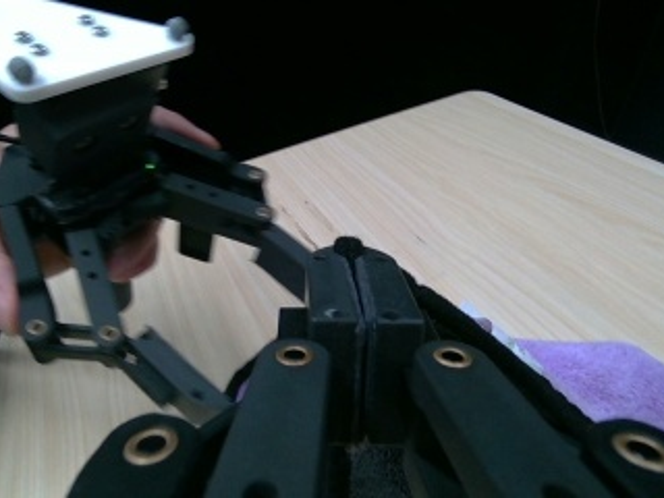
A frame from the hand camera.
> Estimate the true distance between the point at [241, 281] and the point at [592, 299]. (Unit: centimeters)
about 25.8 cm
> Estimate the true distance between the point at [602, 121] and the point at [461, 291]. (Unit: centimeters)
about 151.9 cm
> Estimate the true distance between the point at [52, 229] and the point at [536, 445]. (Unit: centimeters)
about 18.1 cm
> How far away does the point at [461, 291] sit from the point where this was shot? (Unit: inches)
about 13.3 in
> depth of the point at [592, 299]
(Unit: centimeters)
about 32.5 cm
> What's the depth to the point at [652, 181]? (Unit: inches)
about 16.9 in
